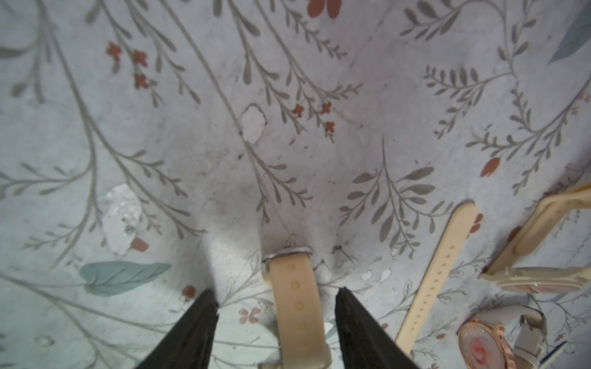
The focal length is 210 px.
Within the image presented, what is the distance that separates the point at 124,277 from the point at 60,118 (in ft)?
0.19

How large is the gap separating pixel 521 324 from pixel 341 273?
164mm

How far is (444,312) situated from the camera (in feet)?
0.45

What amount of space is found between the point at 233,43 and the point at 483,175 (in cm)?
12.1

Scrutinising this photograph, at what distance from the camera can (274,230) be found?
8.5 centimetres

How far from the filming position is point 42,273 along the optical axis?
0.07m

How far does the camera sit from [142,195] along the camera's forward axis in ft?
0.23

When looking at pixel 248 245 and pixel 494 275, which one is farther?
pixel 494 275

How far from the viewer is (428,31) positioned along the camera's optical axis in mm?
69

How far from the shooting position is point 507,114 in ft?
0.28

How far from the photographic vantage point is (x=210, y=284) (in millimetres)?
89

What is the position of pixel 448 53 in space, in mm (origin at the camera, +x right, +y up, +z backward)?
(59, 43, -72)

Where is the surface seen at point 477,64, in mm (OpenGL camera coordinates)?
(72, 41, -75)

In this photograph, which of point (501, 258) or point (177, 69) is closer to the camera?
point (177, 69)

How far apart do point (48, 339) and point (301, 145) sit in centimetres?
12.8

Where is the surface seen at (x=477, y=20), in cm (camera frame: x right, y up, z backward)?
(6.7, 5.2, -7.0)

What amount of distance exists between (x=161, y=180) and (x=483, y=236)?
0.529ft

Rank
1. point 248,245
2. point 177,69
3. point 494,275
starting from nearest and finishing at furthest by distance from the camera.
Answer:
point 177,69 < point 248,245 < point 494,275

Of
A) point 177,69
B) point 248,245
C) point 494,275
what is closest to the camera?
point 177,69

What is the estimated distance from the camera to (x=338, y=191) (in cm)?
8.4

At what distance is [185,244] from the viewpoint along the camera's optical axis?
8.0cm

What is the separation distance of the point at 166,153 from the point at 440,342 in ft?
0.68

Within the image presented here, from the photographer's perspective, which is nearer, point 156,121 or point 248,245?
point 156,121
